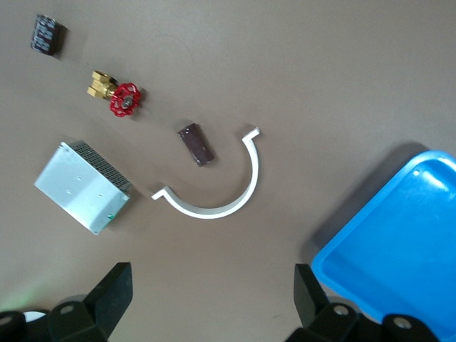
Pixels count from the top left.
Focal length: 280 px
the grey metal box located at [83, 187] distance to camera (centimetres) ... 43.3
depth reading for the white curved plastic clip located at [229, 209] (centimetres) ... 43.6
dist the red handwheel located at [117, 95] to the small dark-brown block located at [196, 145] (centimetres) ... 12.7
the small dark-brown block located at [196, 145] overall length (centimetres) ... 6.2
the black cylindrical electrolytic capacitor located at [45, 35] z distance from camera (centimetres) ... 38.4
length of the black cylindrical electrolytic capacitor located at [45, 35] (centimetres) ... 4.8
